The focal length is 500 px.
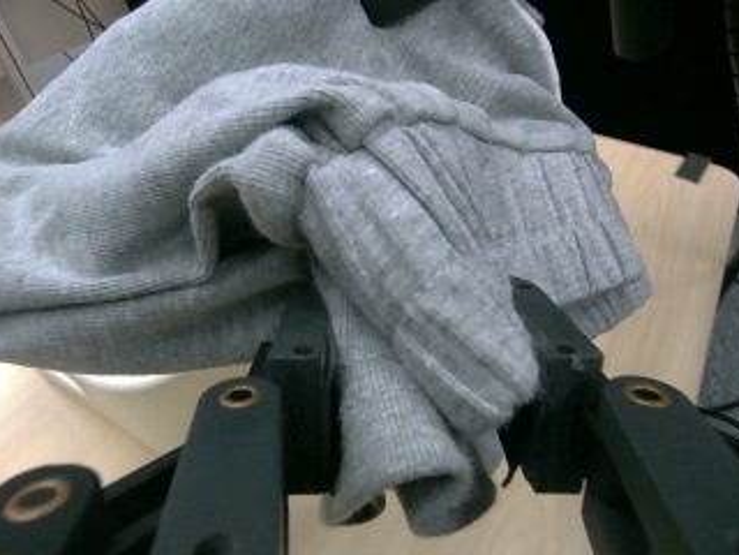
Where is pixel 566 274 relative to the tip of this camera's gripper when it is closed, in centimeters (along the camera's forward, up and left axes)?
(1.0, 0.8, -3.9)

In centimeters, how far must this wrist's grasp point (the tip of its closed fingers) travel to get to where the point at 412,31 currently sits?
10.0

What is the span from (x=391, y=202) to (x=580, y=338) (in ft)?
0.12

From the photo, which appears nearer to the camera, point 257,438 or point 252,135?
point 257,438

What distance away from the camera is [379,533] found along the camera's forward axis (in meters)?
0.26

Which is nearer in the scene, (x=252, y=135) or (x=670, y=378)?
(x=252, y=135)

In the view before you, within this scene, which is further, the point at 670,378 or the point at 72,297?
the point at 670,378

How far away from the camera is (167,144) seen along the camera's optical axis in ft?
0.31

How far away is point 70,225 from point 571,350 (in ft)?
0.32

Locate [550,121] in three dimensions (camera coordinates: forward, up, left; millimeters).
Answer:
(163, 51, -59)

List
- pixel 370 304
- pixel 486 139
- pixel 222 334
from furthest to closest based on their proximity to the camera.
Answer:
1. pixel 486 139
2. pixel 222 334
3. pixel 370 304

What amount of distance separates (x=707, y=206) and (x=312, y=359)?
484 mm

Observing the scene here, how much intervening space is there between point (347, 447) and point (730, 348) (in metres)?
1.45

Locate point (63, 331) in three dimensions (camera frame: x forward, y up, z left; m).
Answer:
(0.101, -0.011, 0.062)

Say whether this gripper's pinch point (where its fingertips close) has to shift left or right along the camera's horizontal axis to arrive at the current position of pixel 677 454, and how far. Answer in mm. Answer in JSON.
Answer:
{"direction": "right", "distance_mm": 26}

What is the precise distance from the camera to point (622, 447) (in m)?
0.06

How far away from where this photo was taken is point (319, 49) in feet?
0.53

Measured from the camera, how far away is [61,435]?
1.001 feet

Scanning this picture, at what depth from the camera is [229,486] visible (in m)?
0.05

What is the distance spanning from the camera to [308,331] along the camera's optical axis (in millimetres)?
84

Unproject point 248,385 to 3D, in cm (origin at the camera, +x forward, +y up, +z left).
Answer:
(7.3, -1.6, 1.8)

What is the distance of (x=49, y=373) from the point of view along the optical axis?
0.33 metres

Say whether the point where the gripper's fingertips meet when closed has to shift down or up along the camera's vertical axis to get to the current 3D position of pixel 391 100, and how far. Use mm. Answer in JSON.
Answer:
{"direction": "up", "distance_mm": 41}

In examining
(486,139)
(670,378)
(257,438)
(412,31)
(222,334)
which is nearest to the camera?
(257,438)

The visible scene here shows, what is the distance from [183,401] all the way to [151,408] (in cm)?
2.0

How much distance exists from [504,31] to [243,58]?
0.08 metres

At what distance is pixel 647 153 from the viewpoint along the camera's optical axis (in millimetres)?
498
